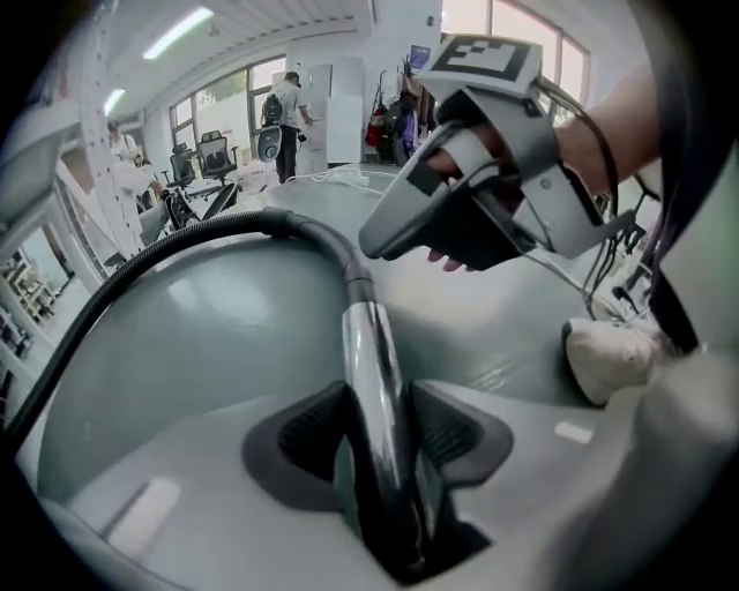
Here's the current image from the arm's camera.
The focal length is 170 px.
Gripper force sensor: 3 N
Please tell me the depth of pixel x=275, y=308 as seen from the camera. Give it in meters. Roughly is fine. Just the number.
0.16
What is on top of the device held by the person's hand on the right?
A black and white square marker
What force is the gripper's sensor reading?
The gripper's force sensor reads 3 N.
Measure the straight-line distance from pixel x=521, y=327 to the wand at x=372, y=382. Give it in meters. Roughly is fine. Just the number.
0.20
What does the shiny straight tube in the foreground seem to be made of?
It seems to be made of polished metal, such as chrome.
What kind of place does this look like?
It looks like a bright workshop, lab or office with large windows and ceiling lights.
